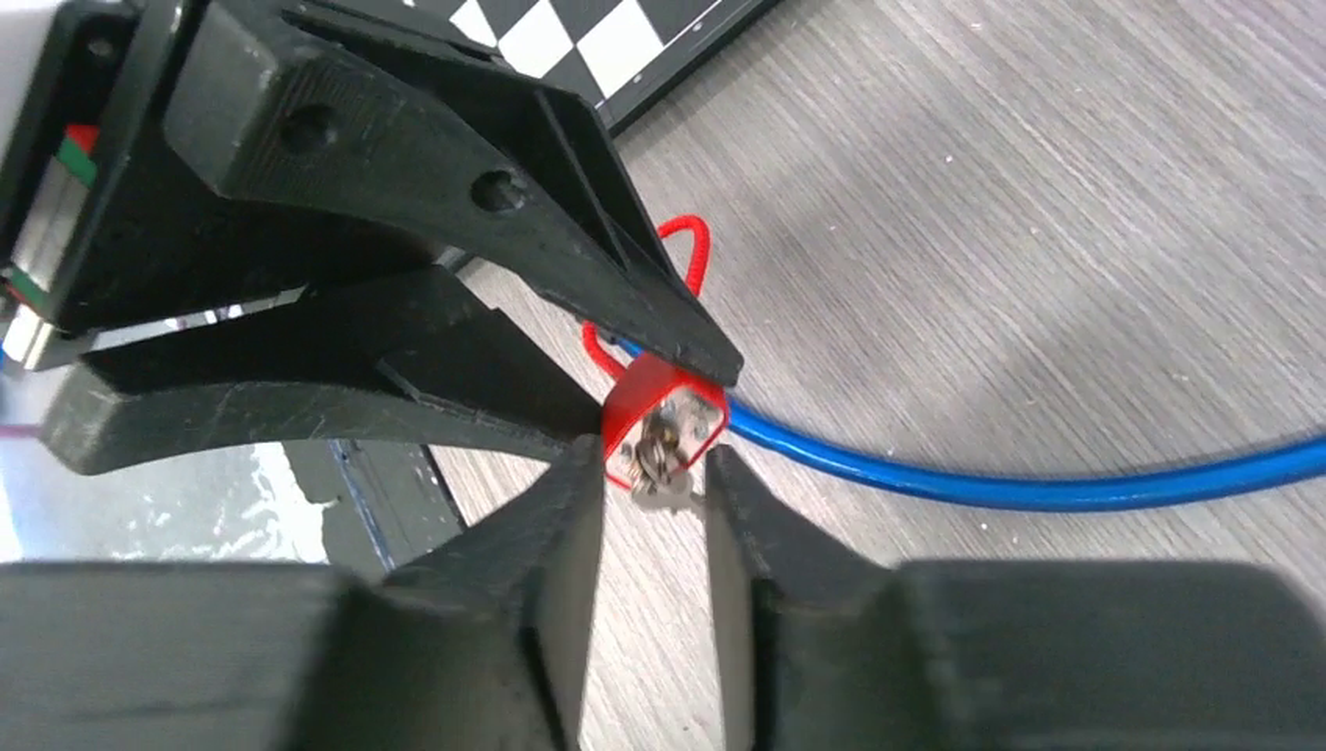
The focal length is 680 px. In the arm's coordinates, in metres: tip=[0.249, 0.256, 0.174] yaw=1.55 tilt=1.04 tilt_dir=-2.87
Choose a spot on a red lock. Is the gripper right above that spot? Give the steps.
Red lock: pixel (665, 406)
Going straight down, the gripper lands at: (671, 453)
Offset right in the picture: about 0.000 m
Offset up in the picture: about 0.010 m
Picture right, in the arm's axes = (cos(yaw), sin(yaw)) = (cos(1.55), sin(1.55)) = (0.021, 1.000)
Picture up, in the arm's axes = (-sin(yaw), cos(yaw)) = (-1.000, 0.021)
Move = offset right * picture right + offset up * picture up = 0.000 * (0.021, 1.000) + 0.010 * (-1.000, 0.021) = (-0.010, 0.000) m
New position = tip + move = (0.249, 0.256) + (-0.010, 0.000) = (0.239, 0.256) m
Distance to move = sqrt((-0.010)^2 + 0.000^2) = 0.010 m
Lined up (within 0.02 m)? 0.010 < 0.02, so yes
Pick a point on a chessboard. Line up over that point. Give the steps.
Chessboard: pixel (615, 50)
Going straight down, the gripper lands at: (671, 453)
Offset right in the picture: about -0.090 m
Offset up in the picture: about 0.187 m
Picture right, in the arm's axes = (cos(yaw), sin(yaw)) = (cos(1.55), sin(1.55)) = (0.021, 1.000)
Picture up, in the arm's axes = (-sin(yaw), cos(yaw)) = (-1.000, 0.021)
Move = offset right * picture right + offset up * picture up = -0.090 * (0.021, 1.000) + 0.187 * (-1.000, 0.021) = (-0.189, -0.086) m
New position = tip + move = (0.249, 0.256) + (-0.189, -0.086) = (0.060, 0.170) m
Distance to move = sqrt((-0.189)^2 + (-0.086)^2) = 0.208 m
Lined up before moving (within 0.02 m)? 0.208 >= 0.02, so no
